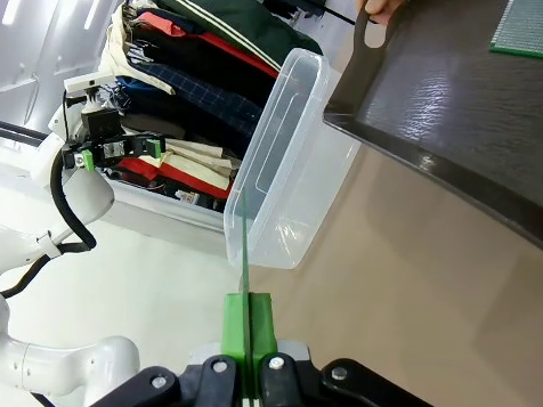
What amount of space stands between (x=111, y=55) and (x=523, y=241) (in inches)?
68.61

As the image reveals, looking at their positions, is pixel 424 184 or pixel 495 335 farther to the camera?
pixel 424 184

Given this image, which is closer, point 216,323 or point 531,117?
point 531,117

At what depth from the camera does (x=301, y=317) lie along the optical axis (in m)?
0.57

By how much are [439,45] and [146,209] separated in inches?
73.12

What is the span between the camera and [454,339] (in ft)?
0.99

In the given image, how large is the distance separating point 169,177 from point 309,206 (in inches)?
60.47

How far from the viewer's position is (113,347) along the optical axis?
818 millimetres

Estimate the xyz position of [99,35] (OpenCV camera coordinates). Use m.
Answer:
(-2.397, -2.385, 5.127)

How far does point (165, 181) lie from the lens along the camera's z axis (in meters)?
2.07

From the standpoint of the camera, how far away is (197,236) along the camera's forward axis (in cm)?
201.3

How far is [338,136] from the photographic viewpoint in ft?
1.75

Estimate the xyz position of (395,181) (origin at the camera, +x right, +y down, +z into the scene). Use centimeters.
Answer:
(14.3, -2.5, 45.9)

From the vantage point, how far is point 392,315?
387 millimetres

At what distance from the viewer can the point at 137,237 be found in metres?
1.79

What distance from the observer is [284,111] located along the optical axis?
0.66 meters

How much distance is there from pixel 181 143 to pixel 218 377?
1.75 meters

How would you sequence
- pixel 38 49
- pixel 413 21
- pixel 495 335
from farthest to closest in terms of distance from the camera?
1. pixel 38 49
2. pixel 413 21
3. pixel 495 335

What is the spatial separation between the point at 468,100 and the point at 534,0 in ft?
0.33

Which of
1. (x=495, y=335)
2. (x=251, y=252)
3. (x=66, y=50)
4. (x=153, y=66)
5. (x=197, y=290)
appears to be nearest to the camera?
(x=495, y=335)

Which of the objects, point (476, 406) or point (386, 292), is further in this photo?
point (386, 292)

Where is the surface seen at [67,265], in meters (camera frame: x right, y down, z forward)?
(-0.950, 0.291, 1.749)

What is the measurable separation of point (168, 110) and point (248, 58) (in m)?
0.43
